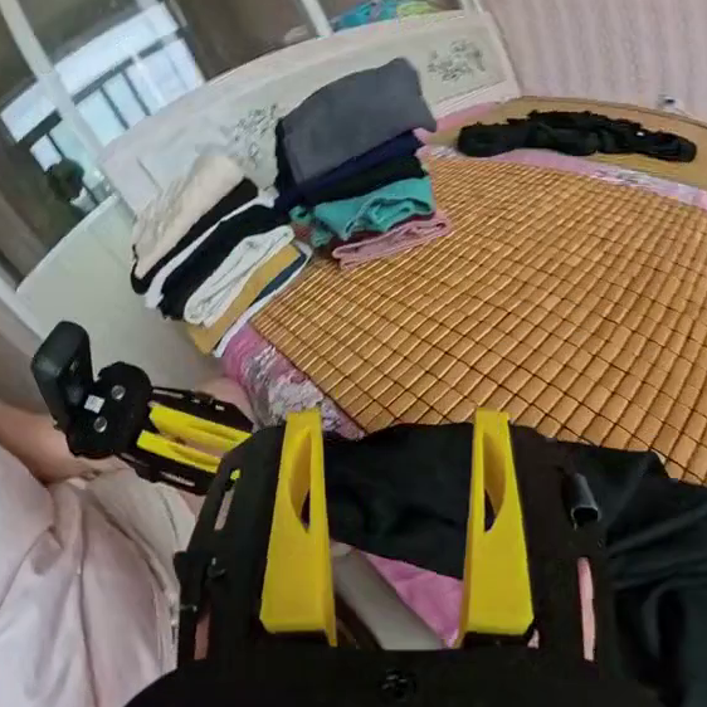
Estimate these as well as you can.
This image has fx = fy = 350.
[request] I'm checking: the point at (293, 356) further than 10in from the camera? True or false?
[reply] true
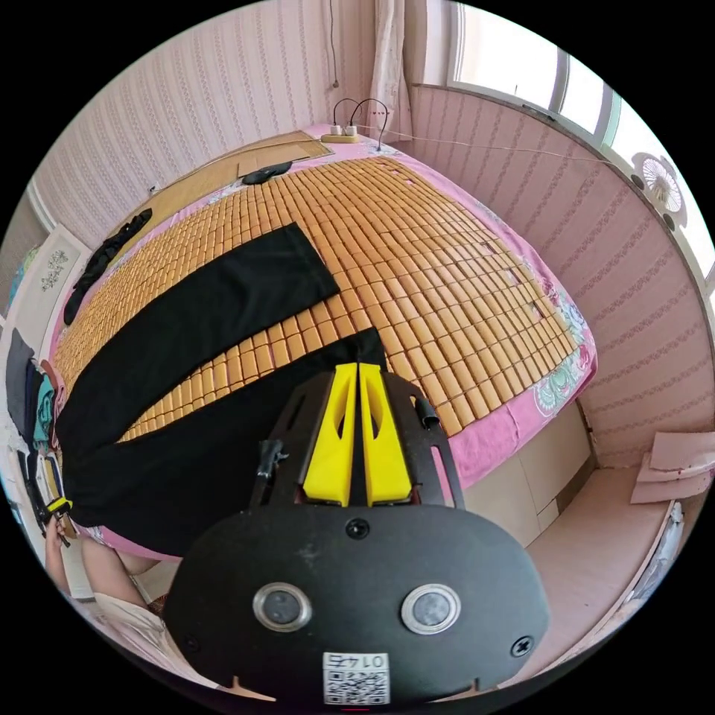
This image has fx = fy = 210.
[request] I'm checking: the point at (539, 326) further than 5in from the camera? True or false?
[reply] true
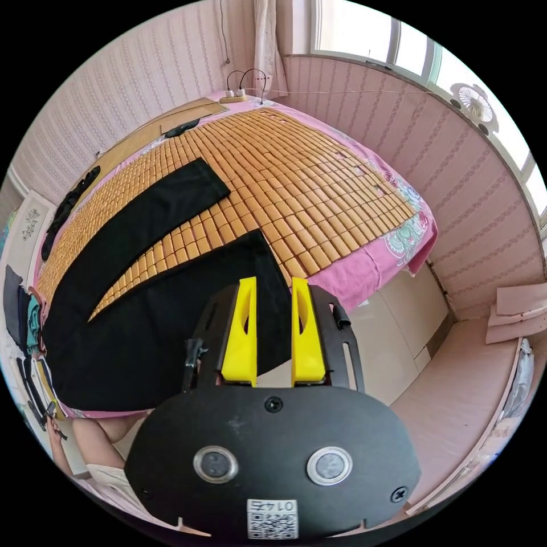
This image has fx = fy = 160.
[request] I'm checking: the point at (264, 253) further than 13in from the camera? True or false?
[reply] false
